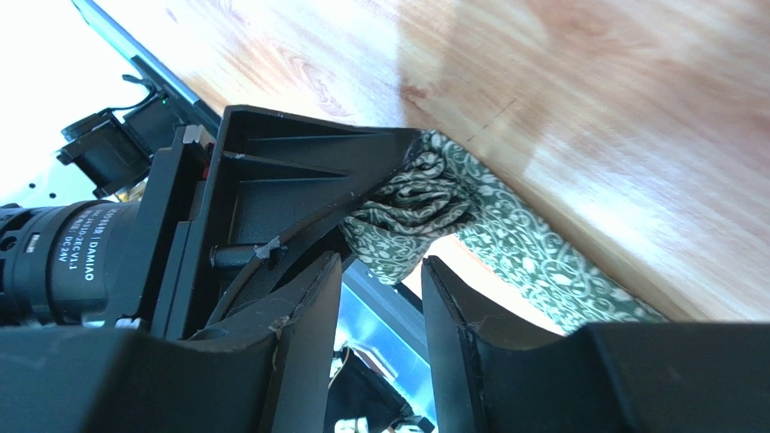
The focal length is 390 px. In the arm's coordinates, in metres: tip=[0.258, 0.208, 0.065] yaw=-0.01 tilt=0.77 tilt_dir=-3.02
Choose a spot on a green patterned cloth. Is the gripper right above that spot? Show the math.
Green patterned cloth: at (445, 199)
Where the gripper would land: (450, 193)
Offset right in the picture ≈ 0.000 m
Offset up in the picture ≈ -0.002 m
Picture right, in the arm's axes = (cos(yaw), sin(yaw)) = (cos(-0.01), sin(-0.01)) = (1.000, -0.010)
Picture up, in the arm's axes = (-sin(yaw), cos(yaw)) = (0.010, 1.000)
Move = offset right × picture right + offset up × picture up = 0.000 × (1.000, -0.010) + (-0.002) × (0.010, 1.000) = (0.000, -0.002) m
Goal = tip + move = (0.258, 0.208) + (0.000, -0.002) = (0.258, 0.206) m
Length of the move = √(0.000² + (-0.002)²) = 0.002 m
Lined up (within 0.02 m)? 0.002 < 0.02, so yes
